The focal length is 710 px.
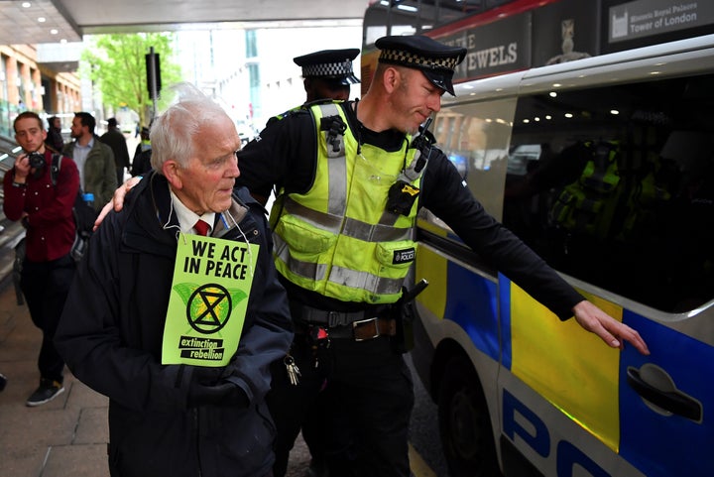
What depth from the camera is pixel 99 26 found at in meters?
18.1

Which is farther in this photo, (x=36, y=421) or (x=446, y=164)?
(x=36, y=421)

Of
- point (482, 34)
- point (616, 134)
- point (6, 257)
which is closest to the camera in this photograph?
point (616, 134)

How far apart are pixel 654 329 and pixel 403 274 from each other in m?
0.86

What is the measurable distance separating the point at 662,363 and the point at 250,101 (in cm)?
6396

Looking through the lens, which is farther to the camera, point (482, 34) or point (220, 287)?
point (482, 34)

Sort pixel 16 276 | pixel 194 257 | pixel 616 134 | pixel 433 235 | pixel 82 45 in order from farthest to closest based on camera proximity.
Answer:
pixel 82 45 → pixel 16 276 → pixel 433 235 → pixel 616 134 → pixel 194 257

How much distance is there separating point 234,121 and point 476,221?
1.01 meters

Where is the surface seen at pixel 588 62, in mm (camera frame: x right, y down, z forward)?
(780, -591, 2400)

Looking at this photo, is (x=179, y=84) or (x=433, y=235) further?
(x=433, y=235)

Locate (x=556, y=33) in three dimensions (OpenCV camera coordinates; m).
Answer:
(1.51, -1.55, 5.37)

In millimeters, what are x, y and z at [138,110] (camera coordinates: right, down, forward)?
(-16096, -9417, 52438)

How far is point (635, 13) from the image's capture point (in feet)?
14.8

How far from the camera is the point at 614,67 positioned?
2229 mm

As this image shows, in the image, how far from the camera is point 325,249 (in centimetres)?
237

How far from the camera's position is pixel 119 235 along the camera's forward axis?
171 cm

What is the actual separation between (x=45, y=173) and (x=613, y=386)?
3.36 m

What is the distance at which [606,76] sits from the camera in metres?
2.24

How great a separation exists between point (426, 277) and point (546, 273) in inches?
50.6

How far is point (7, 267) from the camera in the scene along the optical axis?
7512 mm

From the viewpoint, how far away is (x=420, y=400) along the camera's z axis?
439 cm

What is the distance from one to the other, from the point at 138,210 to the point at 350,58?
188 cm

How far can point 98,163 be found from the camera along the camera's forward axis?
7.20 m
